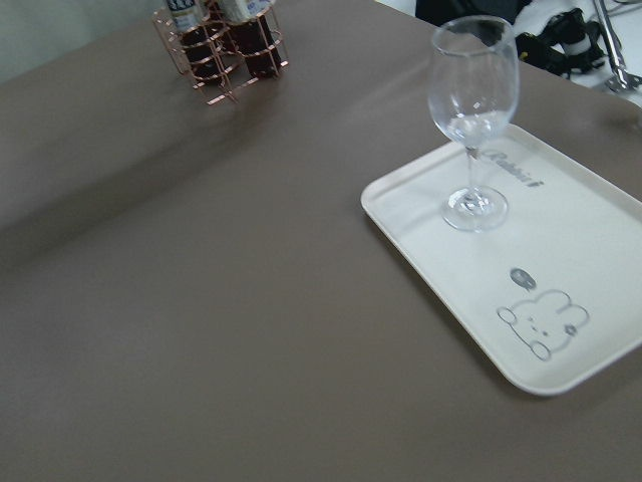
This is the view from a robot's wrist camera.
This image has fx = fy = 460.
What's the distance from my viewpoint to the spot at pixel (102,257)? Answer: 61.9 cm
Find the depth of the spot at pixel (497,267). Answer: 45.5 cm
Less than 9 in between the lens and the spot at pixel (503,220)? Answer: no
